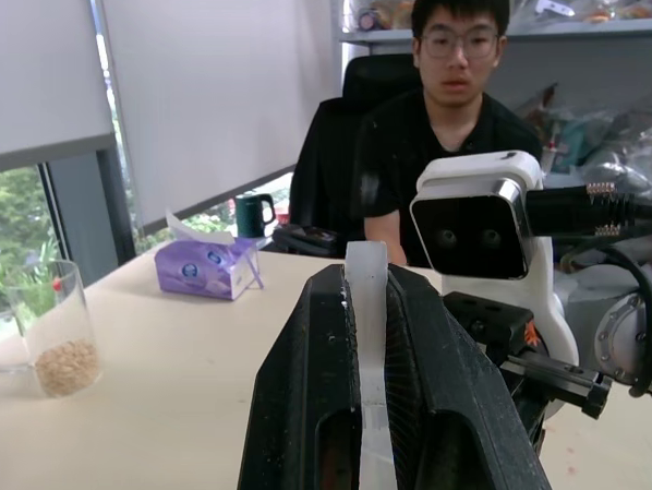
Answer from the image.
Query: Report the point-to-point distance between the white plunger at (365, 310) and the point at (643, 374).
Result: 20.8 cm
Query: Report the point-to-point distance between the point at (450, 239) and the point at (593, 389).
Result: 7.1 cm
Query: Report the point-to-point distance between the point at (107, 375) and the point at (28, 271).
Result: 13.1 cm
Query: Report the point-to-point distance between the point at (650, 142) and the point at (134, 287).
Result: 148.4 cm
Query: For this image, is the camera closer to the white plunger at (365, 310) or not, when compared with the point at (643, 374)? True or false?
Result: true
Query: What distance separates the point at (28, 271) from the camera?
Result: 39.8 cm
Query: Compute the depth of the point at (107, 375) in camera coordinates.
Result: 44.0 cm
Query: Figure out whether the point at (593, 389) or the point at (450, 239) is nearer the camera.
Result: the point at (593, 389)
